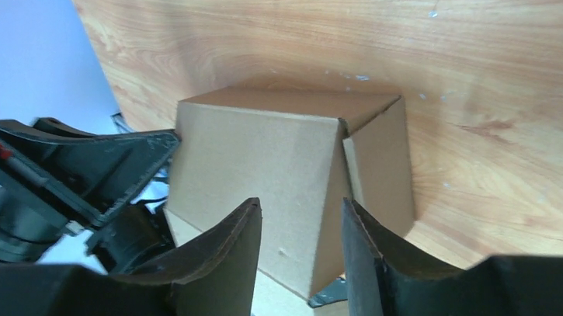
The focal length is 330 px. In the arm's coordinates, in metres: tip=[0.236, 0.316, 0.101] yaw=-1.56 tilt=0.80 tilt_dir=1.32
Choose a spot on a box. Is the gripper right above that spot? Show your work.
Box: pixel (262, 160)
Where the gripper would land: (318, 184)
Gap right in the picture ≈ -0.044 m
Gap up in the picture ≈ -0.010 m (measured parallel to the ground, though from here the point appears above the landing spot)
Picture right, in the arm's axes = (cos(yaw), sin(yaw)) = (cos(-1.56), sin(-1.56)) = (0.011, -1.000)
Picture up, in the arm's axes = (-sin(yaw), cos(yaw)) = (1.000, 0.011)
Move = gap right · picture right + gap up · picture up = -0.044 · (0.011, -1.000) + (-0.010) · (1.000, 0.011) = (-0.010, 0.044) m
Target = tip + move = (0.236, 0.316) + (-0.010, 0.044) = (0.226, 0.360) m
Length of the move = √((-0.010)² + 0.044²) = 0.045 m
Lined up (within 0.02 m)? 0.045 ≥ 0.02, so no
